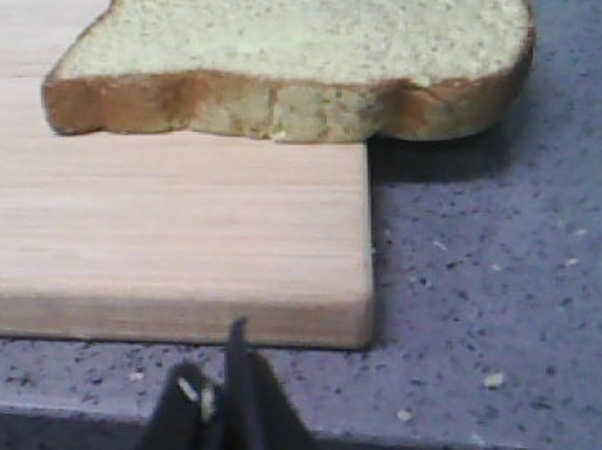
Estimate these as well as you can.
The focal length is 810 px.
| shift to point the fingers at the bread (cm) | 2.5 right, 2.9 up |
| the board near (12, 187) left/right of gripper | left |
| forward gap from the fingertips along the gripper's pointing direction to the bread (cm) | 15.7 |
